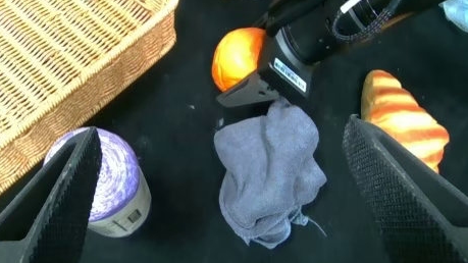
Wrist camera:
Input: If the gripper fingers can only open to 20 cm, is the grey cloth at [266, 145] too wide to fit between them?
A: No
B: Yes
Output: A
Input: Down or up in the picture: which way must the grey cloth at [266, 145] go to end up at the white label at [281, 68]?
A: down
B: up
Output: B
